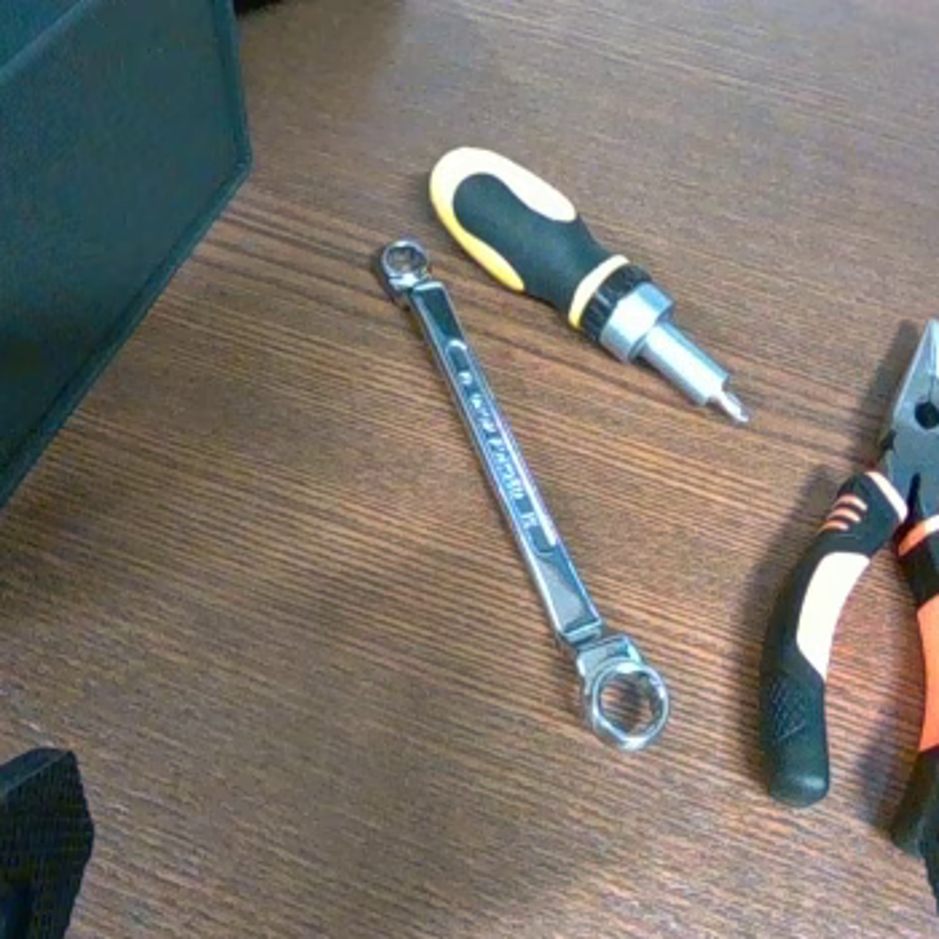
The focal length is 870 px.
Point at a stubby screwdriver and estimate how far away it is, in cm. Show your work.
Location: (516, 224)
Opposite edges: (443, 156), (708, 404)
Apparent size = √((708 − 443)² + (404 − 156)²) = 363 px
Real size ≈ 10.9 cm
Distance from the camera = focal length × real size / apparent size = 870 × 10.9 / 363 = 26.1 cm
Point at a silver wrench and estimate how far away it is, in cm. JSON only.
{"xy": [599, 647], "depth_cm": 20.6}
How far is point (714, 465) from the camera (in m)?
0.245
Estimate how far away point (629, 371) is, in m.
0.261
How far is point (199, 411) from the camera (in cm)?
23.5
